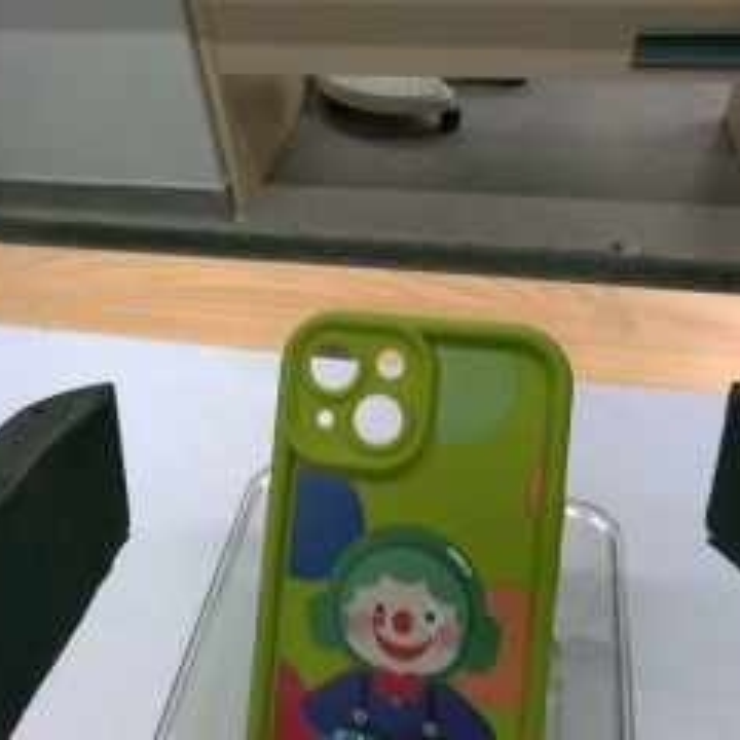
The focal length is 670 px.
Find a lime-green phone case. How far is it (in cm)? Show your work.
Location: (420, 423)
Edge pixels: (268, 521), (557, 547)
Apparent span = sqrt((557 - 268)**2 + (547 - 521)**2) = 290 px
Actual span ~ 7.4 cm
Depth = focal length * actual span / apparent span = 670 * 7.4 / 290 = 17.1 cm
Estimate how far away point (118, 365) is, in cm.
33.0
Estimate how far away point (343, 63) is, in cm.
129.5
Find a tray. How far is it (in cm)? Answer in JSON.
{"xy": [590, 698], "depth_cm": 20.8}
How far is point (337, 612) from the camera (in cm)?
17.4
